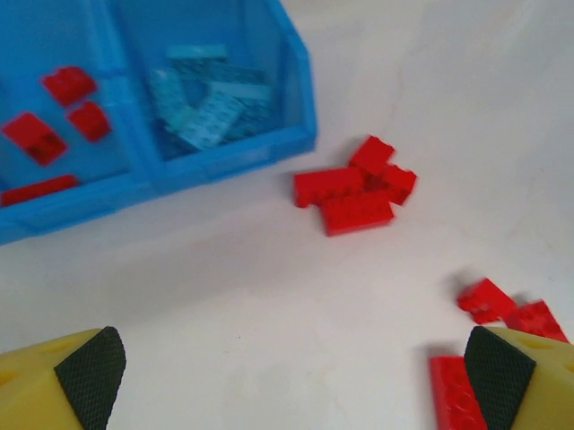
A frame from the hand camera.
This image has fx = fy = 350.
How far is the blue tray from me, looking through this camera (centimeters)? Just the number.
28.4

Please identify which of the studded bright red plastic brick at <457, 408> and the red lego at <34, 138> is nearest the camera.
studded bright red plastic brick

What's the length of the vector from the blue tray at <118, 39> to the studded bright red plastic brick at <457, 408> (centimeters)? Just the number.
39.1

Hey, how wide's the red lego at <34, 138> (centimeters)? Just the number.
3.2

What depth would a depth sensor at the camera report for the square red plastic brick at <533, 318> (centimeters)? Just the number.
29.1

